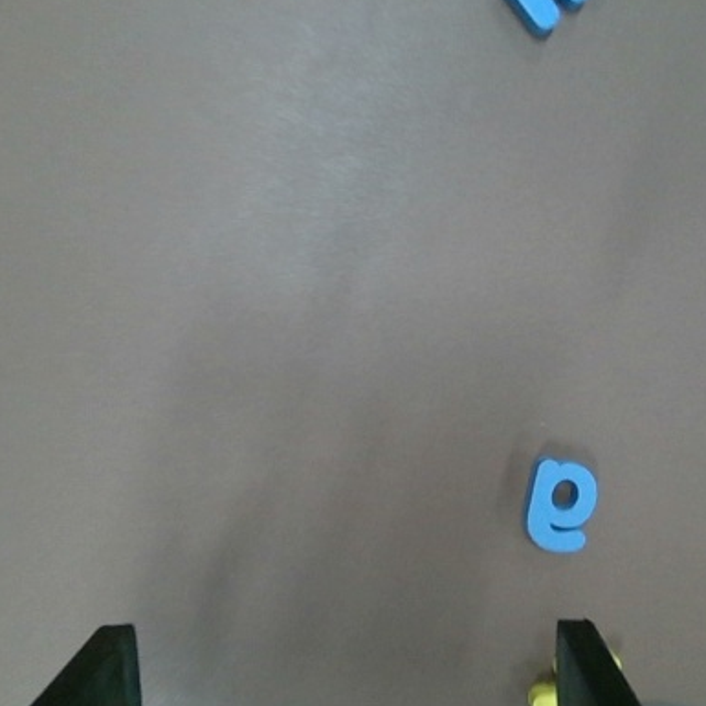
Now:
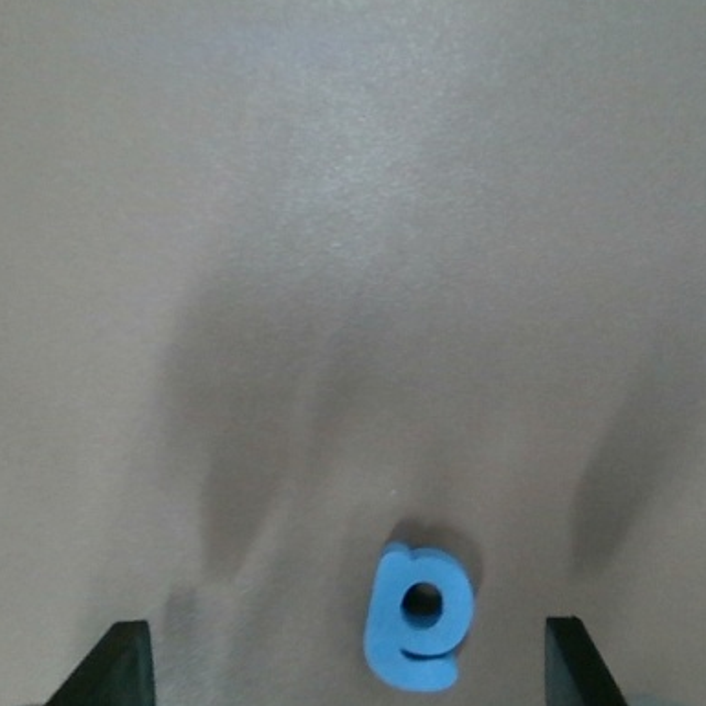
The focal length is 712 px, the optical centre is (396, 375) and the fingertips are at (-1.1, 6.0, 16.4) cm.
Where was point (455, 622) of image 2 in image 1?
[587, 504]
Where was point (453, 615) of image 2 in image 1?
[585, 499]
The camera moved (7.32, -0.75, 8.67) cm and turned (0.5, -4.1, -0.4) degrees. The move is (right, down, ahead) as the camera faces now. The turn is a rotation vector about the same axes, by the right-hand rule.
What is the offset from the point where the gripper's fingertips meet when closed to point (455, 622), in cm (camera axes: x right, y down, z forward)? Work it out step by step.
Same point in image 1: (587, 504)
Lens distortion: small
Corrected for the turn = (587, 504) rotated by (-0.5, 4.1, 0.4) degrees = (642, 515)
Shift in x = 642 - 455 = 187 px
Pixels from centre = 642 - 396 = 246 px
Depth = (focal length × move right - pixels from centre × move ahead) / shift = (712 × 7.32 - 246 × 8.67) / 187 = (5211.84 - 2132.82) / 187 = 3079.02 / 187 = 16.5 cm
Right of the camera = (x - centre x) × depth / focal length = (455 - 396) × 16.5 / 712 = 1.4 cm
Down from the camera = (y - centre y) × depth / focal length = (622 - 375) × 16.5 / 712 = 5.7 cm
From the fingertips = (right, down, depth) - fingertips = (1.4, 5.7, 16.5) - (-1.1, 6.0, 16.4) = (2.5, -0.3, 0.1) cm
Between the fingers? maybe
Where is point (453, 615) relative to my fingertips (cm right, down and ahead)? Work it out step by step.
Same point in image 1: (585, 499)
Lens distortion: small
Corrected for the turn = (585, 499) rotated by (-0.5, 4.1, 0.4) degrees = (640, 510)
Shift in x = 640 - 453 = 187 px
Pixels from centre = 640 - 396 = 244 px
Depth = (focal length × move right - pixels from centre × move ahead) / shift = (712 × 7.32 - 244 × 8.67) / 187 = (5211.84 - 2115.48) / 187 = 3096.36 / 187 = 16.6 cm
Right of the camera = (x - centre x) × depth / focal length = (453 - 396) × 16.6 / 712 = 1.3 cm
Down from the camera = (y - centre y) × depth / focal length = (615 - 375) × 16.6 / 712 = 5.6 cm
From the fingertips = (right, down, depth) - fingertips = (1.3, 5.6, 16.6) - (-1.1, 6.0, 16.4) = (2.4, -0.4, 0.2) cm
Between the fingers? maybe
